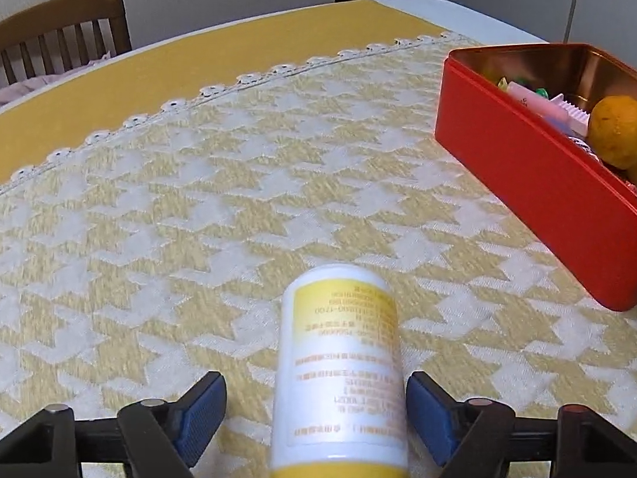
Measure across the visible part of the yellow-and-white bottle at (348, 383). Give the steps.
Physical size ≈ 4.0 cm
Endpoints: (275, 383), (402, 383)
Size in pixels = 402 - 275 = 127 px
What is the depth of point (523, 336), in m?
0.187
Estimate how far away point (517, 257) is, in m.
0.218
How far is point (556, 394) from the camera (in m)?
0.167
